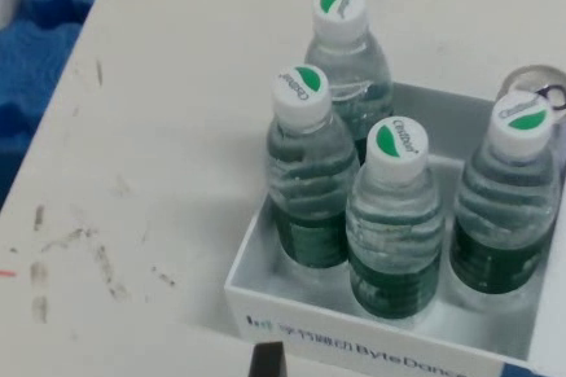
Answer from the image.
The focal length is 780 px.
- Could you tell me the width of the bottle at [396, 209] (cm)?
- 5.6 cm
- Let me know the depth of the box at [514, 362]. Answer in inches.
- 18.0 in
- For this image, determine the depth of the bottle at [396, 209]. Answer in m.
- 0.428 m
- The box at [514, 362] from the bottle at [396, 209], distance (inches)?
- 4.6 in
